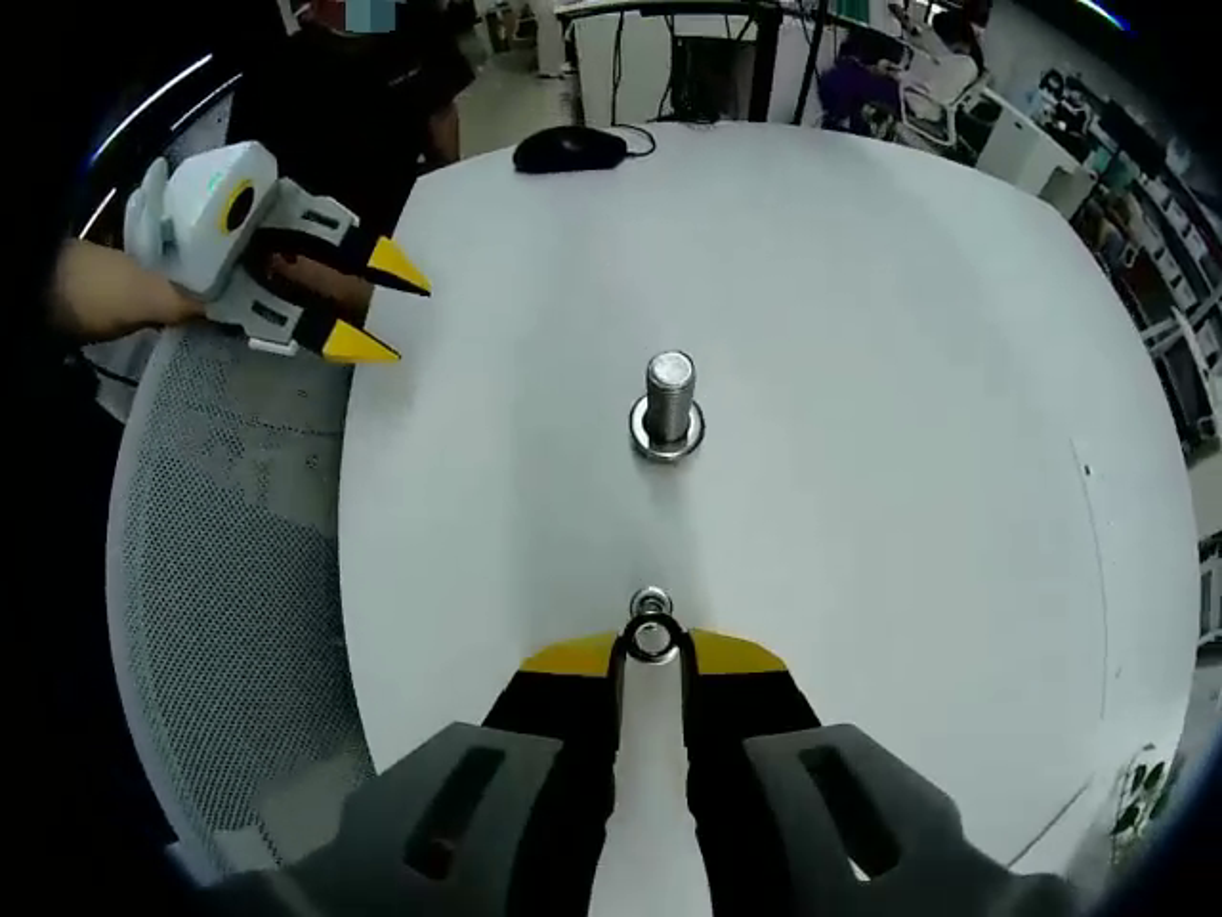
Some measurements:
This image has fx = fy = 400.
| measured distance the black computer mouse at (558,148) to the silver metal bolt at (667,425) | 31.2 cm |
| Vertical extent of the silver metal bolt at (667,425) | 7.0 cm |
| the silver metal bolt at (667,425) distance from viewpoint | 18.3 cm |
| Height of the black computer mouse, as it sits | 3.6 cm |
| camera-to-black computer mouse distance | 29.3 cm |
